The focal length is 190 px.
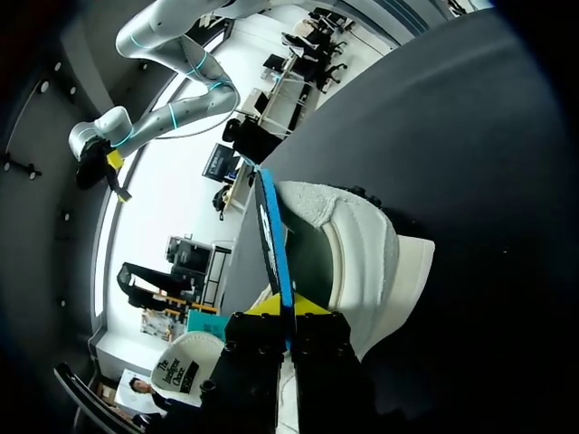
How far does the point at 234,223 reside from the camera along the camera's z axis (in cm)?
300.4

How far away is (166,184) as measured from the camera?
254.2 centimetres

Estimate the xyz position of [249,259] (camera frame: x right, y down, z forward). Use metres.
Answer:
(-0.115, 0.113, 0.547)

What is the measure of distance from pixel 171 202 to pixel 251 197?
7.910ft

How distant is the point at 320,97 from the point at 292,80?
0.875m

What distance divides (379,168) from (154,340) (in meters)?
3.967

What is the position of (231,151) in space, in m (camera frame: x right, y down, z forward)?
(-0.932, -1.146, 2.881)

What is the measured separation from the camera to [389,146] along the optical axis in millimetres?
184

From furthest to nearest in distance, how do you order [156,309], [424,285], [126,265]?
[156,309] > [126,265] > [424,285]

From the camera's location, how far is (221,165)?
2820 mm

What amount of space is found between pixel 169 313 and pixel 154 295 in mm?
673

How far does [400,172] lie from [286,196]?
0.128m

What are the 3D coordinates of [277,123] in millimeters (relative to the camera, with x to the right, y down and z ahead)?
(-192, -1730, 3054)

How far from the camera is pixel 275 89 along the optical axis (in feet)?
9.263

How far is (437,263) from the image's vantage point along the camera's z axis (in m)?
0.105

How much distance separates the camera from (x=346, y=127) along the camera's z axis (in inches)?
11.14

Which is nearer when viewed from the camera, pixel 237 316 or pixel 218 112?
pixel 237 316

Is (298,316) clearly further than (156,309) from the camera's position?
No

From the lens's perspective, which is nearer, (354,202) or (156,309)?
(354,202)

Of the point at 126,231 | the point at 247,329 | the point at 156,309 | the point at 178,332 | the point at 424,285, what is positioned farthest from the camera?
the point at 178,332

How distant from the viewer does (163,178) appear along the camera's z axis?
252.1 centimetres

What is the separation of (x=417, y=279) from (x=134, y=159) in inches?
138.32

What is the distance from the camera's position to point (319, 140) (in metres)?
0.368
